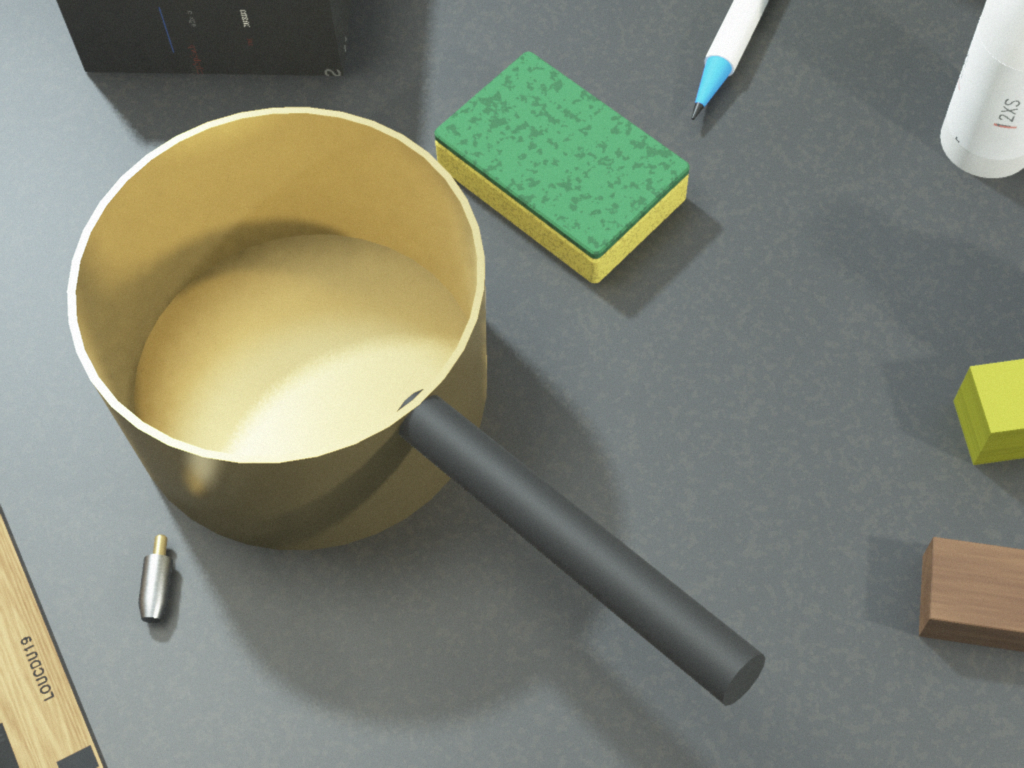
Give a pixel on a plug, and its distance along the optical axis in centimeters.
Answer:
[155, 582], 67.2 centimeters

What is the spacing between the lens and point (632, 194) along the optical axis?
0.740m

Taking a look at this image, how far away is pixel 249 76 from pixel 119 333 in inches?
7.06

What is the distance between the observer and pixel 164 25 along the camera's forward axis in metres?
0.782

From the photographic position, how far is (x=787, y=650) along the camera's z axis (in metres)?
0.664

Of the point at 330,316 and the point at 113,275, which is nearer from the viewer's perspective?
the point at 113,275

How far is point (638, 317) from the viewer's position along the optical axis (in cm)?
74.2

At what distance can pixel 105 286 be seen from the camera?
68.1 cm

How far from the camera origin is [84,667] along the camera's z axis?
66.8 cm

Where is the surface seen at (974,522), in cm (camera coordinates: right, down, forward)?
(20.1, 6.0, 68.9)

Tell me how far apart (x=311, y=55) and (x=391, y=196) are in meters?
0.123

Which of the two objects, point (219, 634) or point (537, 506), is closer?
point (537, 506)

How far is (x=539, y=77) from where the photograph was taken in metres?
0.774

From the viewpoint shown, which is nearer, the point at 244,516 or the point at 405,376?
the point at 244,516

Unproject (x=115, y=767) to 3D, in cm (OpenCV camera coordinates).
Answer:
(-16.2, 15.7, 64.7)

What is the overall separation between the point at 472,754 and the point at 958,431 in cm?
26.0

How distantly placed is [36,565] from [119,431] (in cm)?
7.1

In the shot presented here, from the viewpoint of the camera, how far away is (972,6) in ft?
2.706
